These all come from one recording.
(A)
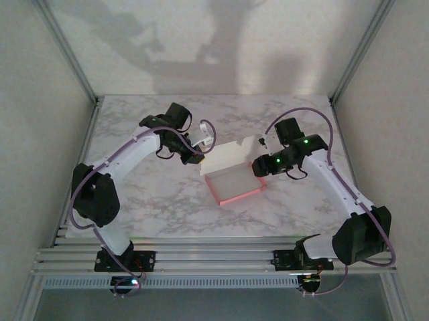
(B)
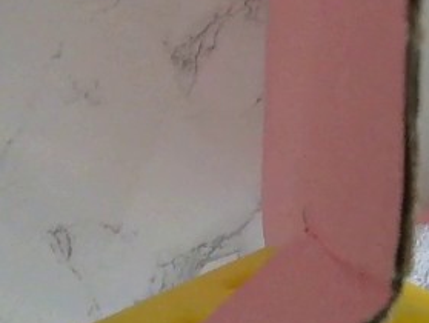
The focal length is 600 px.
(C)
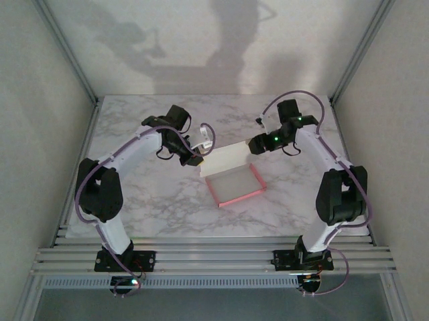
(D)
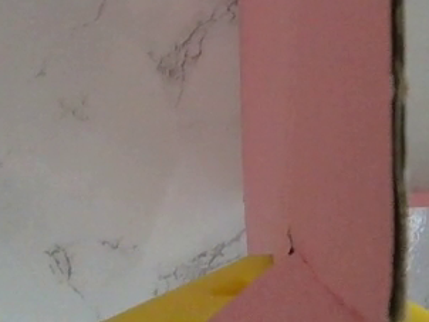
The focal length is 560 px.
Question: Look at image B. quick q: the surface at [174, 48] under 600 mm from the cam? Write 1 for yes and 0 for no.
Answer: 1

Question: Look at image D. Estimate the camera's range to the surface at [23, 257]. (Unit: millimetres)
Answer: Roughly 220 mm

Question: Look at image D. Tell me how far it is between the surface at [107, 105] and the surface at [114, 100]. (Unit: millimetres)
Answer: Roughly 4 mm

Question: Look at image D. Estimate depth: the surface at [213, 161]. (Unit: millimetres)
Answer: Roughly 228 mm

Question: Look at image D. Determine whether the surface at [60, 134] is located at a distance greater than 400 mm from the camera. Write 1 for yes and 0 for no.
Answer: 0

